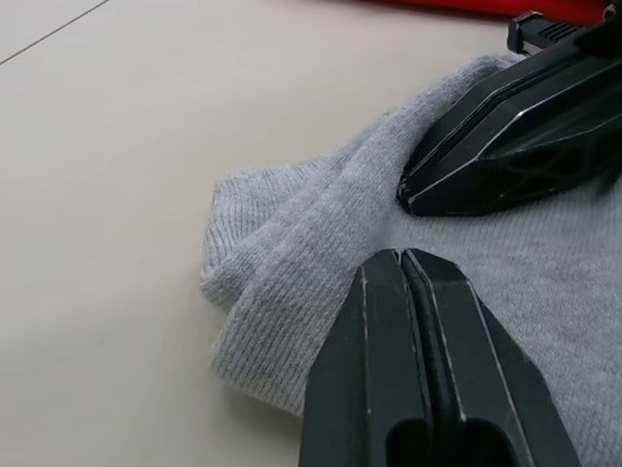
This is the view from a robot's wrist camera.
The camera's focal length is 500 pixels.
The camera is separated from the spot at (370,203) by 10.5 cm.
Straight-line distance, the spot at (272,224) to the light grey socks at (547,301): 5.9 cm.
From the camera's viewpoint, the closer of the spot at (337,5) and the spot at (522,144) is the spot at (522,144).
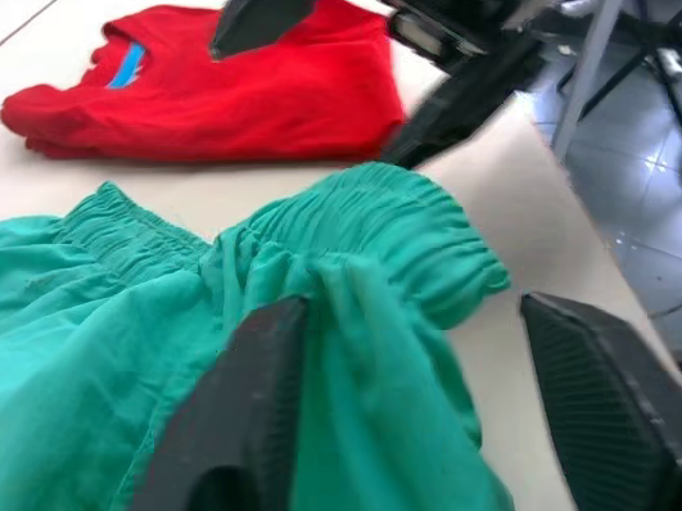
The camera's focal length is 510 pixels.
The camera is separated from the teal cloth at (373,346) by 9.4 cm.
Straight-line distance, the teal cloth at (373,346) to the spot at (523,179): 21.0 cm.
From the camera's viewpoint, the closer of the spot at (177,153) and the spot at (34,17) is the spot at (177,153).
